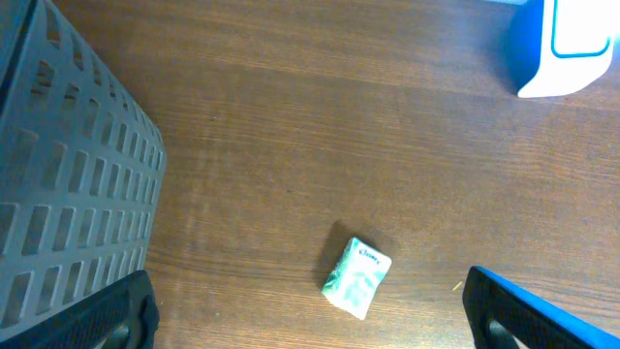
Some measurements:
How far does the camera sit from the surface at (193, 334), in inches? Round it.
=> 14 in
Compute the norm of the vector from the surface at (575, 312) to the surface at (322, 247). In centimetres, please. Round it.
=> 32 cm
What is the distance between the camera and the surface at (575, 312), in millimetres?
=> 384 mm
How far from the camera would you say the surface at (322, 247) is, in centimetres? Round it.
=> 39 cm
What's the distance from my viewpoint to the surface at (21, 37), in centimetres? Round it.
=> 15 cm
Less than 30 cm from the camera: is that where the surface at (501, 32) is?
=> No
